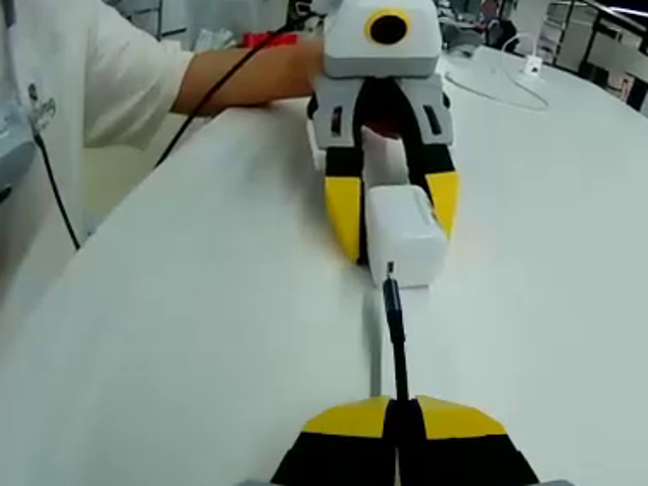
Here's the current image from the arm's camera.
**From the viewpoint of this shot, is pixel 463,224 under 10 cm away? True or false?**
false

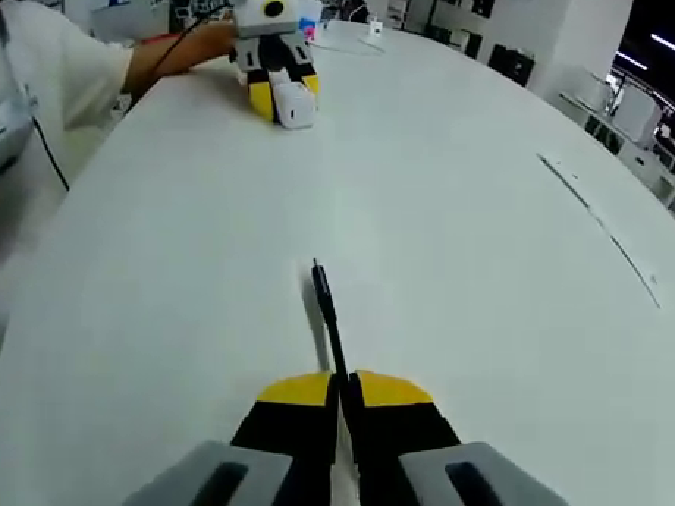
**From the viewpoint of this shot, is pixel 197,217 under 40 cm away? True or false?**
true

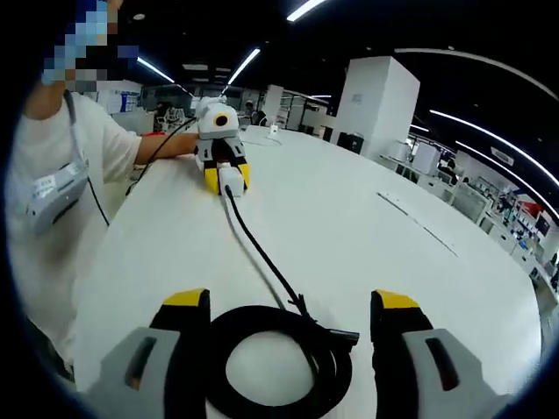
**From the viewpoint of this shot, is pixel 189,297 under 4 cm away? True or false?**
false

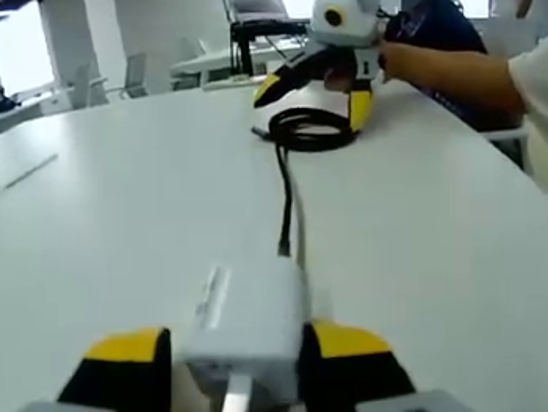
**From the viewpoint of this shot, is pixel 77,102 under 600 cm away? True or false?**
true

